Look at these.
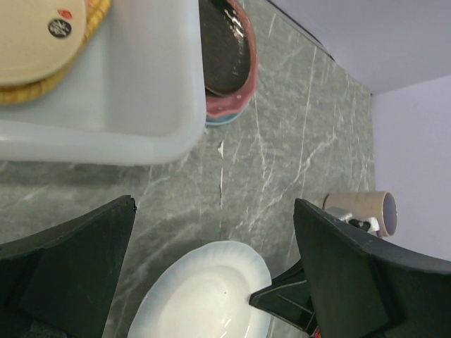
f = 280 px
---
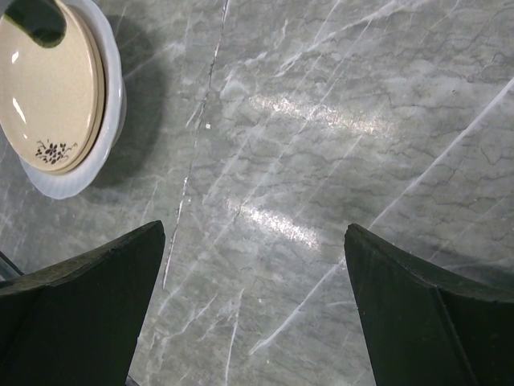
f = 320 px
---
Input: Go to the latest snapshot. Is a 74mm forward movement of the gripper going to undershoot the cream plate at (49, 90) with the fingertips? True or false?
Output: True
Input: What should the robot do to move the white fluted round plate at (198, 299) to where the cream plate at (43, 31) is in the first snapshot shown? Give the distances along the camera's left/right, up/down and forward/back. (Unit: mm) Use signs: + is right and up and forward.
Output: [-113, 251, -88]
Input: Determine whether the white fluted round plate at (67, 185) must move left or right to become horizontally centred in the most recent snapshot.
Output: right
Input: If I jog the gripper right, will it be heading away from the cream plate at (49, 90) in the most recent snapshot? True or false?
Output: True
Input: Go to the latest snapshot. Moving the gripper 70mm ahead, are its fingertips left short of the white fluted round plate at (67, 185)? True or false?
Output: True
